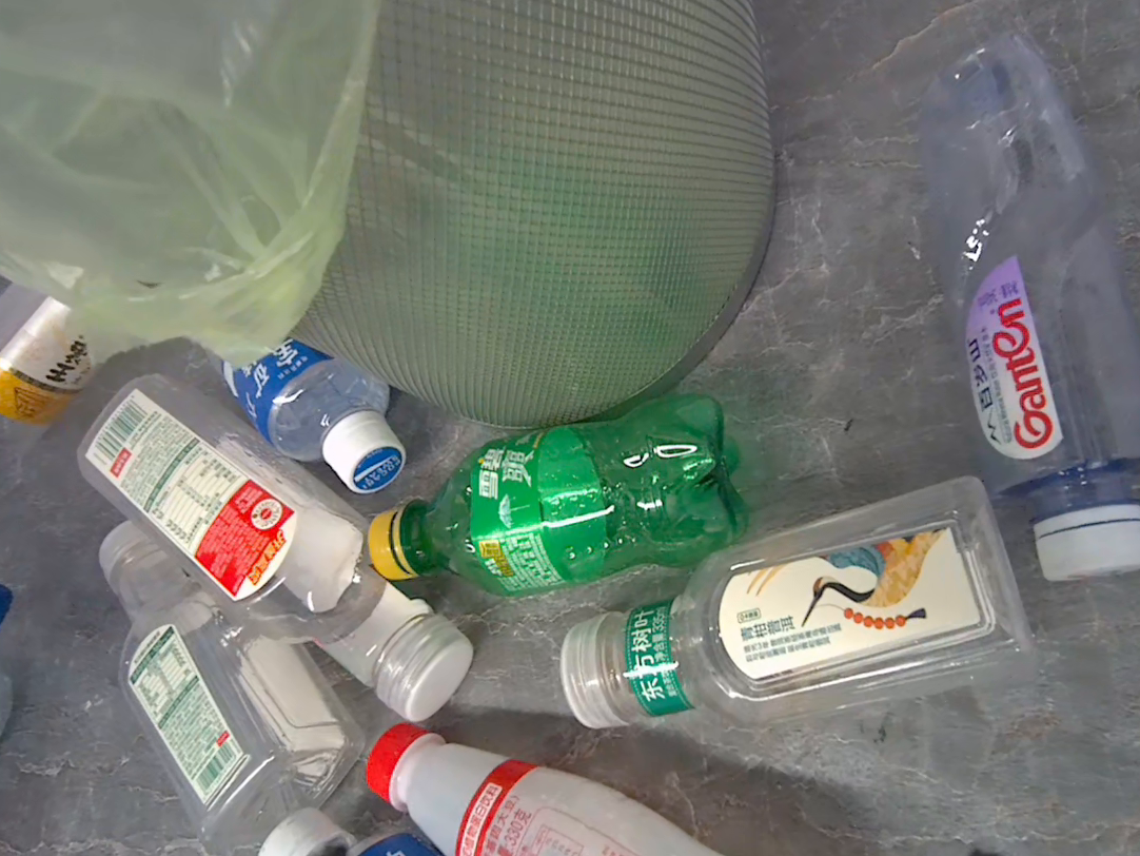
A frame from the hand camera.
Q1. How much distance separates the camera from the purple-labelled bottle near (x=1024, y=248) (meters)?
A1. approximately 0.239 m

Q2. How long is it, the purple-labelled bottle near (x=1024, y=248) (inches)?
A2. approximately 7.2 in

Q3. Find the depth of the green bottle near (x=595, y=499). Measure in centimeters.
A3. approximately 26.3 cm

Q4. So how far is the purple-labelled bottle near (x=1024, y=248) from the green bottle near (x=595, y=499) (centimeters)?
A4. approximately 16.8 cm

